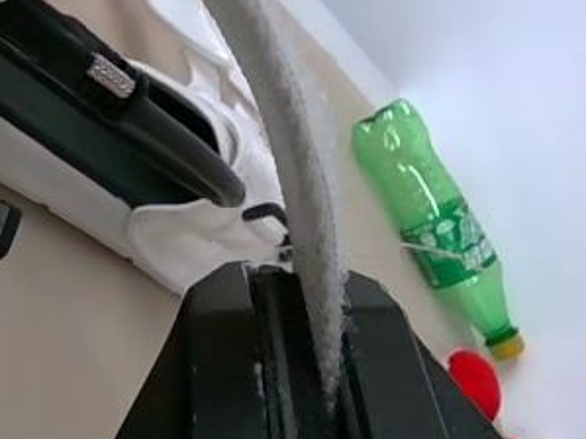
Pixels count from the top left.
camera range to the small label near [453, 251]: 62.9 centimeters
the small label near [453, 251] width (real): 5.9 centimeters
